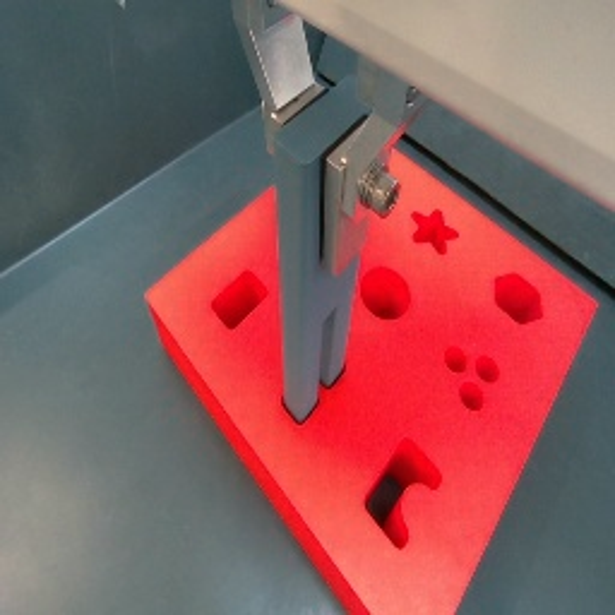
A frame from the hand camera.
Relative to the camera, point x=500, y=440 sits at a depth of 21 cm.
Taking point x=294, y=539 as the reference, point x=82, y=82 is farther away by 8 cm.
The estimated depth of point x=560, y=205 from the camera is 35 cm.
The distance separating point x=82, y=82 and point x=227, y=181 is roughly 14 cm.
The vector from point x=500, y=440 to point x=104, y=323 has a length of 29 cm.
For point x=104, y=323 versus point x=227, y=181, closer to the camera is point x=104, y=323.
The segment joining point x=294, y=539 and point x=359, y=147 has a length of 19 cm.
